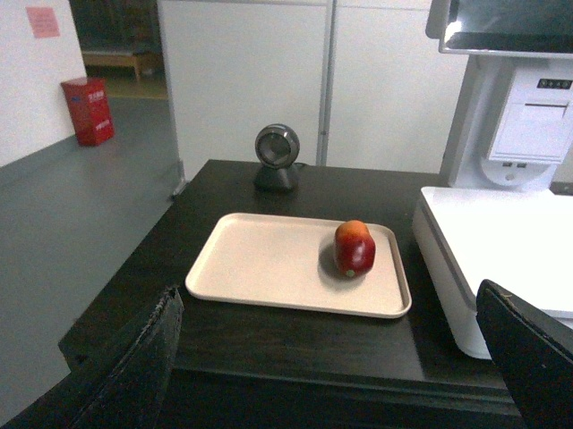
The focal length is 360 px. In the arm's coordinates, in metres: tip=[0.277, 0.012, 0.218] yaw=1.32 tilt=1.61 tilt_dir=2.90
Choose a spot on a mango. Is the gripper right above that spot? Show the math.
Mango: at (354, 248)
Where the gripper would land: below the image
Error right in the image ≈ 0.085 m
Error up in the image ≈ 0.340 m
Image right, in the arm's axes = (cos(yaw), sin(yaw)) = (cos(1.32), sin(1.32)) = (0.248, 0.969)
Image up, in the arm's axes = (-sin(yaw), cos(yaw)) = (-0.969, 0.248)
Move = error right * image right + error up * image up = 0.085 * (0.248, 0.969) + 0.340 * (-0.969, 0.248) = (-0.308, 0.167) m
New position = tip + move = (0.277, 0.012) + (-0.308, 0.167) = (-0.031, 0.179) m
Distance to move = sqrt((-0.308)^2 + 0.167^2) = 0.350 m
Lined up (within 0.02 m)? 0.350 >= 0.02, so no
